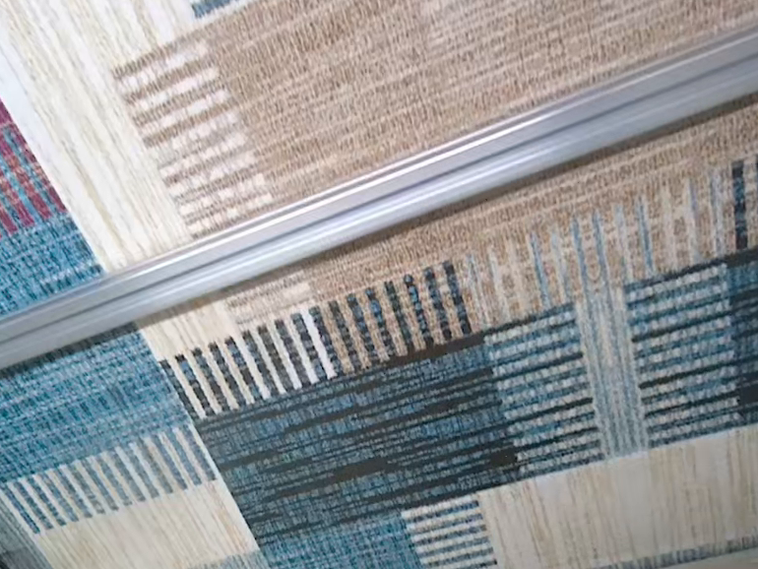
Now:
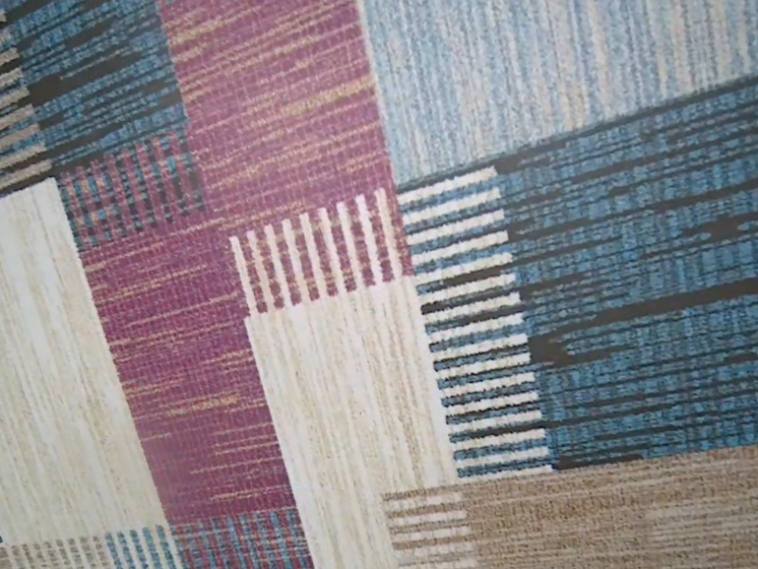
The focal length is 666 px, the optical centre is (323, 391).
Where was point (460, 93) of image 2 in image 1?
out of view
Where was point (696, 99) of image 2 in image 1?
out of view
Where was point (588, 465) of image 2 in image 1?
out of view
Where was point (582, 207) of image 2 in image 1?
out of view
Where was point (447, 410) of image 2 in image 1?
out of view
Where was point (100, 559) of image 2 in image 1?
out of view
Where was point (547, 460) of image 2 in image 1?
out of view
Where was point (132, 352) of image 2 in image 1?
out of view
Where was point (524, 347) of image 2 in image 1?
out of view
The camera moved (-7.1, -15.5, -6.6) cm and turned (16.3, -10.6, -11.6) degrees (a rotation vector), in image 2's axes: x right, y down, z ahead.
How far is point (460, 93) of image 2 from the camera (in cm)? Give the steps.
Match in image 1: out of view, so can't triangulate
Estimated depth ≈ 44.1 cm
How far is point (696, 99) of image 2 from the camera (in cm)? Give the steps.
Match in image 1: out of view, so can't triangulate
Estimated depth ≈ 40.4 cm
